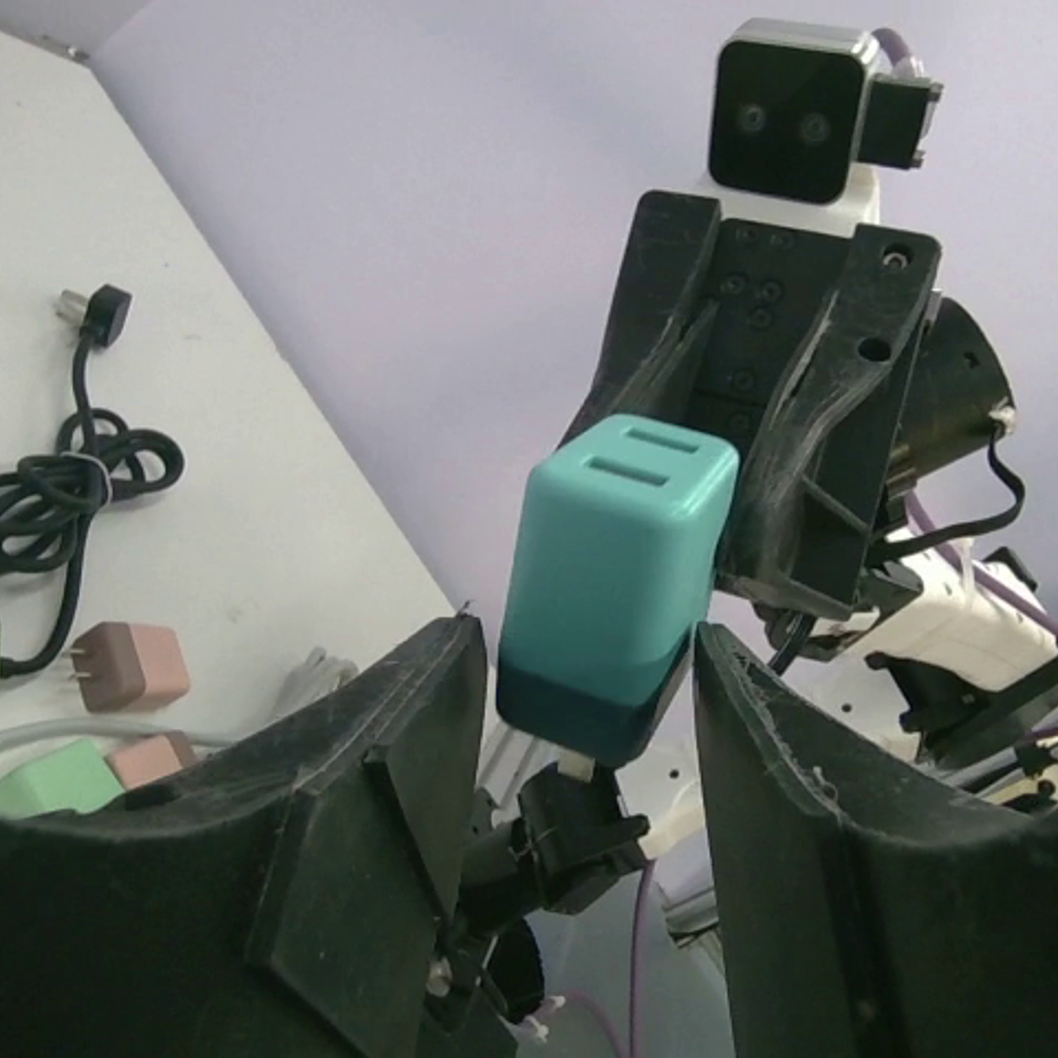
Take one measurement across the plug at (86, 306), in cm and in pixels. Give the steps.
Physical size ≈ 4.4 cm
Edge pixels: (63, 295), (122, 325)
Size in the image = √((122 - 63)² + (325 - 295)²) = 66 px
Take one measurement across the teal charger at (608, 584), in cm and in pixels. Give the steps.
Physical size ≈ 5.4 cm
Edge pixels: (572, 748), (646, 419)
Size in the image = √((646 - 572)² + (748 - 419)²) = 337 px
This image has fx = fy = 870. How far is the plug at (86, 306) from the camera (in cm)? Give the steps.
Depth = focal length · physical size / size in the image = 870 · 4.4 / 66 = 58.0 cm
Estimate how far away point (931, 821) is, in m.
0.066
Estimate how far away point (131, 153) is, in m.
0.750
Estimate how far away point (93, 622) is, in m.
0.453
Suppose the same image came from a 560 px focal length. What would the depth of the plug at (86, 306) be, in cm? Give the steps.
Depth = focal length · physical size / size in the image = 560 · 4.4 / 66 = 37.3 cm
